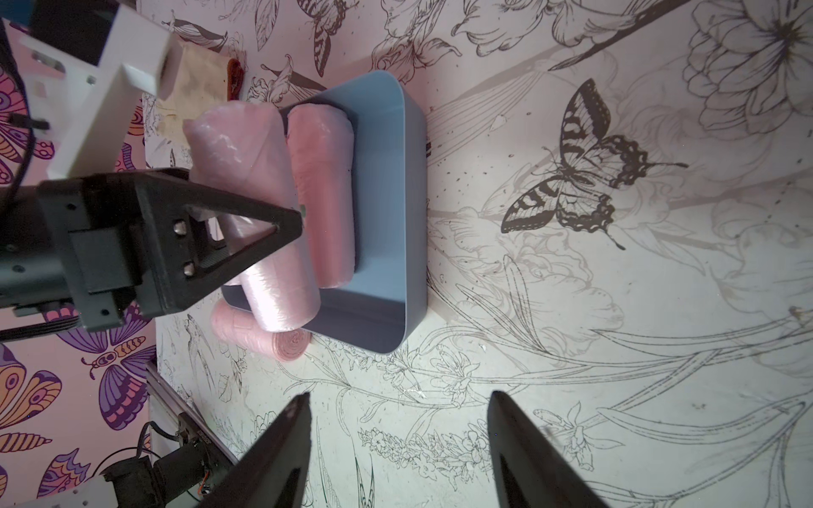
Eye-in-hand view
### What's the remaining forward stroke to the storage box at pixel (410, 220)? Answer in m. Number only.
0.122

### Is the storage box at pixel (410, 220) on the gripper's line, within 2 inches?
yes

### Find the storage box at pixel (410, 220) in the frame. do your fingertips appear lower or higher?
lower

